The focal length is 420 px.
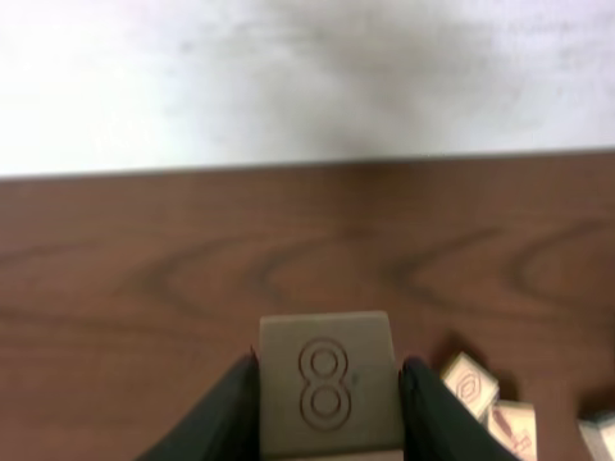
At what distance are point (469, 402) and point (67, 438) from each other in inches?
11.57

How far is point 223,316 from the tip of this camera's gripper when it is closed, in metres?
0.253

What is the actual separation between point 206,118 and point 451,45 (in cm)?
17.5

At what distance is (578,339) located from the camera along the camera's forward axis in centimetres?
29.6

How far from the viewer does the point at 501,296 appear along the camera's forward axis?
1.028ft

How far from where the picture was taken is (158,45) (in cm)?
24.3

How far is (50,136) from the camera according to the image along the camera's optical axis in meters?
0.335

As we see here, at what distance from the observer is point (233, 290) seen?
0.341 metres

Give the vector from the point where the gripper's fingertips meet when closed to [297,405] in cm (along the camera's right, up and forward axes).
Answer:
(-0.6, -0.2, -0.9)

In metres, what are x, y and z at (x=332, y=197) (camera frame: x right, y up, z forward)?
(0.022, 0.028, 0.359)

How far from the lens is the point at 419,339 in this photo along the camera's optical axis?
310mm

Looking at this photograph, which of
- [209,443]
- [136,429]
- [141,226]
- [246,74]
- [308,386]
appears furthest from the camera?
[141,226]

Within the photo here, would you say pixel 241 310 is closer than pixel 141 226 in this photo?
Yes

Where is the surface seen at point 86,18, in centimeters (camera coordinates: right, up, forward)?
(-11.8, 11.4, 22.7)

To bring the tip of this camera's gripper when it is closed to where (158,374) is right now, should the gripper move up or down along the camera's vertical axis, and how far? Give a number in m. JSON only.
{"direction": "down", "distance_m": 0.077}

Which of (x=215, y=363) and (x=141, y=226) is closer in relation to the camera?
(x=215, y=363)

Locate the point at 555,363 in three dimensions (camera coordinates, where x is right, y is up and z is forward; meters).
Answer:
(0.181, -0.097, 0.293)

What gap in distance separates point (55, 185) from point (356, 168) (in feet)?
0.920

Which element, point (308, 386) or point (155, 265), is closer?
point (308, 386)

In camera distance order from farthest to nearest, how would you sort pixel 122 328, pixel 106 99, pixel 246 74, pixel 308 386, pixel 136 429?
1. pixel 122 328
2. pixel 136 429
3. pixel 106 99
4. pixel 246 74
5. pixel 308 386

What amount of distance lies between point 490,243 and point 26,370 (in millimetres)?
385

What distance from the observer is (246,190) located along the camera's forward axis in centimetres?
37.1

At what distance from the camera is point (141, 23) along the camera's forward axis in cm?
22.9

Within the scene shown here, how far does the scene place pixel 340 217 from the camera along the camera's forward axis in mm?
352

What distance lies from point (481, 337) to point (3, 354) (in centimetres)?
38.0

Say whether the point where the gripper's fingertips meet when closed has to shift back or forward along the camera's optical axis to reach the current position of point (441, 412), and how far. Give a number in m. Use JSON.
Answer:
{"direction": "back", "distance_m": 0.030}

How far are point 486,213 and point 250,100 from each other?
0.208 m
